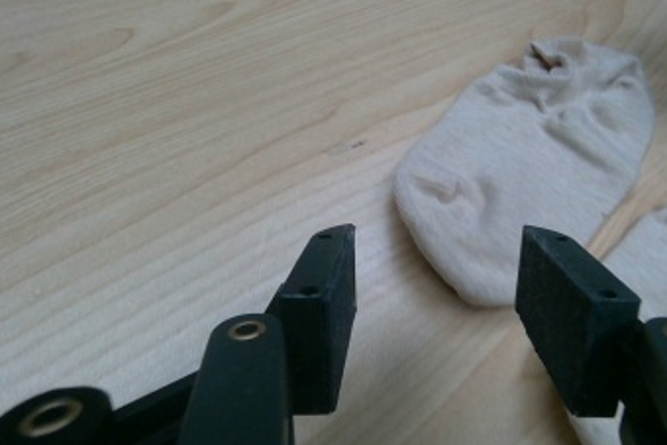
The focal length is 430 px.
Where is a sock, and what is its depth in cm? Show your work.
Pixel: (526, 159)
Edge pixels: (463, 93), (597, 226)
Size in the image = sqrt((597 - 463)**2 + (226 - 93)**2) = 189 px
Actual size ~ 8.6 cm
Distance from the camera = focal length * actual size / size in the image = 430 * 8.6 / 189 = 19.6 cm
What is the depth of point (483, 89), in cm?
20.5
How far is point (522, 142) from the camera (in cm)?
19.2
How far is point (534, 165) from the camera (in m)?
0.186
